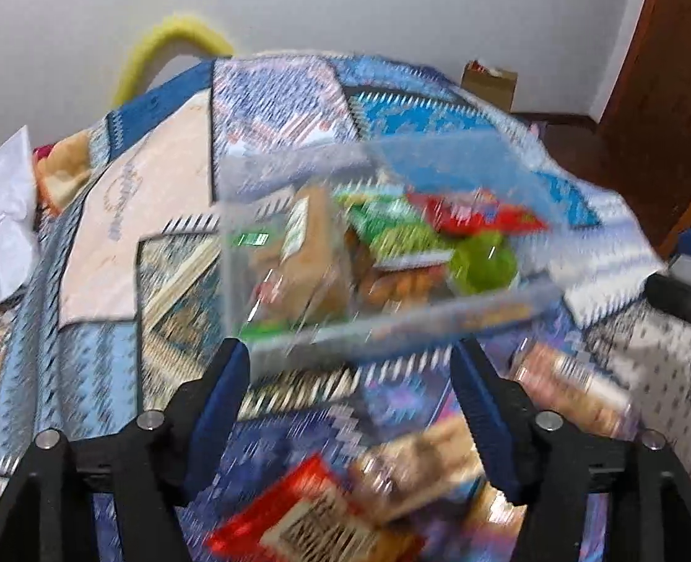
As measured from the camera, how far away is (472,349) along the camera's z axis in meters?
0.106

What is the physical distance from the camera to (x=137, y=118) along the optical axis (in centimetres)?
48.0

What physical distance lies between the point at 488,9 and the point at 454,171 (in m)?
1.306

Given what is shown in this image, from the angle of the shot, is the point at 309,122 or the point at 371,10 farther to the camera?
the point at 371,10

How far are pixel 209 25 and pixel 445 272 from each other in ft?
3.902

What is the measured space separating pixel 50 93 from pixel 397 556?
4.938 ft

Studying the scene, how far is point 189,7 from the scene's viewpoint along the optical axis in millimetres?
890

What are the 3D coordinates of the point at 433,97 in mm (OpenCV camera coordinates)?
(130, -268, 505)

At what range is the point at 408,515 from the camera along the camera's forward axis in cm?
20.2

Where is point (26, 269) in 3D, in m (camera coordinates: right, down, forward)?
(-0.561, -0.004, 0.497)

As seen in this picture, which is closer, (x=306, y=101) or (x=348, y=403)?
(x=348, y=403)

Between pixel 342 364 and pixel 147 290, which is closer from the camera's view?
pixel 342 364

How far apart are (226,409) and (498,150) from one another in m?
0.325

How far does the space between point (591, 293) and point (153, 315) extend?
39.5 cm

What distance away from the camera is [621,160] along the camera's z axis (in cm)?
162.5

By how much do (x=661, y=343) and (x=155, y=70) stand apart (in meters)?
1.406

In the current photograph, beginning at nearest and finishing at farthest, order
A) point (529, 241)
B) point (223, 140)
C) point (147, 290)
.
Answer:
point (147, 290) < point (529, 241) < point (223, 140)

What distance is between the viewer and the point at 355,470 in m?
0.185

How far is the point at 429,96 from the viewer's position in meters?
0.499

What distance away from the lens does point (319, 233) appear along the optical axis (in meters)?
0.217

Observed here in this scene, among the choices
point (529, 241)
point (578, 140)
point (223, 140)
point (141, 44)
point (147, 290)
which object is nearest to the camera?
point (147, 290)

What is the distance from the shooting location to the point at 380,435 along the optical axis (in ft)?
0.776

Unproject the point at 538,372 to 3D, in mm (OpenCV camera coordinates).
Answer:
(136, 67, 241)
